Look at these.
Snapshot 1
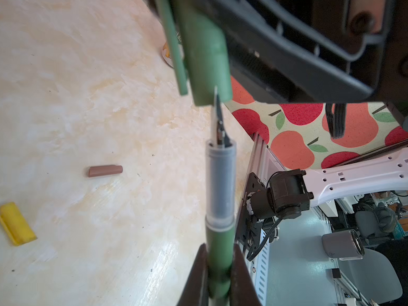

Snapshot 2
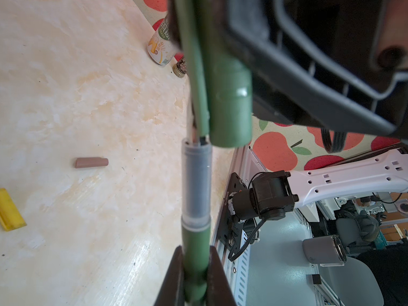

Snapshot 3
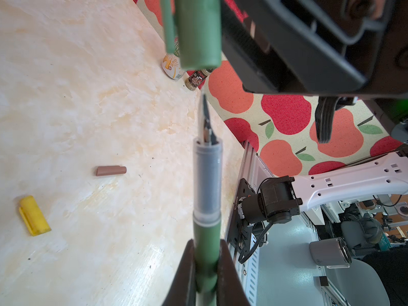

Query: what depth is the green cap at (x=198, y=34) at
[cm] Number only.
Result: 4.6
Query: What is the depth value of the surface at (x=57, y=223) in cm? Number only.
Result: 20.0
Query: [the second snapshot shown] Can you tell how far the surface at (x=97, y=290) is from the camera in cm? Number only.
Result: 20.3
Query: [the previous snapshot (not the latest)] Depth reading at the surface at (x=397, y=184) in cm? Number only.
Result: 32.2
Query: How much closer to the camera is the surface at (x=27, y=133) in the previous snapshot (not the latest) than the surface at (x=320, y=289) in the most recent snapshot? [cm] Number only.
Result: 41.8
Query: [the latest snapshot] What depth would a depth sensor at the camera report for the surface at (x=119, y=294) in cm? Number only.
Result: 21.4
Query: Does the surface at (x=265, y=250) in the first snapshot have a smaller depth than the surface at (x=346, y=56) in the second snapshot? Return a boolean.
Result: False
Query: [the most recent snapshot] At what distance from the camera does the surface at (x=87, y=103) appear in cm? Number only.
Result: 28.1
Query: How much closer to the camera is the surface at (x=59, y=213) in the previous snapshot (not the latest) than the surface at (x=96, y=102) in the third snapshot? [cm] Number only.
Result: 9.1
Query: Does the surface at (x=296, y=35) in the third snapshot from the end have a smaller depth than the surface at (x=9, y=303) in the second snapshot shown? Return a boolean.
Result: True
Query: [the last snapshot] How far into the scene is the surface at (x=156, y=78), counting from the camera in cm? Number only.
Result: 43.6
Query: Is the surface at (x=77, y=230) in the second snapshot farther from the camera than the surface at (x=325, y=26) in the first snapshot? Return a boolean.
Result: True
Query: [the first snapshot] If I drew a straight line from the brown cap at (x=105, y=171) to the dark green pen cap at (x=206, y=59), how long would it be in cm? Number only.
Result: 25.2
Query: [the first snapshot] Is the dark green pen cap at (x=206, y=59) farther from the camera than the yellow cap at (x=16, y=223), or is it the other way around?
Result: yellow cap
